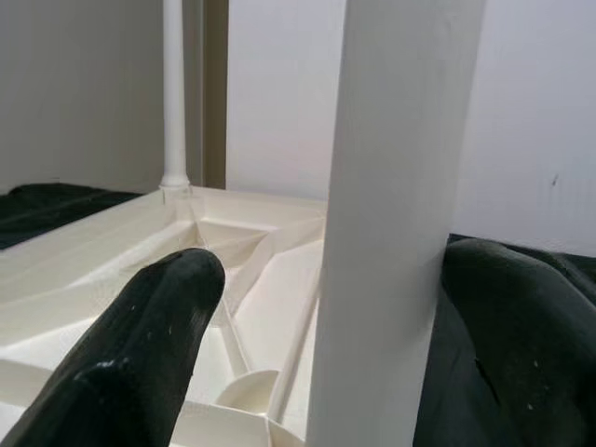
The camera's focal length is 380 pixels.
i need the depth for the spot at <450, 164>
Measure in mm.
Somewhere near 81 mm.

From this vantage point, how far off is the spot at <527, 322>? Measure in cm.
The camera is 6.6 cm from the spot at <527, 322>.

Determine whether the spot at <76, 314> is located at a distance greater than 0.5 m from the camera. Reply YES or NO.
NO

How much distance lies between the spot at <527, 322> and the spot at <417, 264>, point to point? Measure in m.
approx 0.024 m

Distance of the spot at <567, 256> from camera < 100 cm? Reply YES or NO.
YES

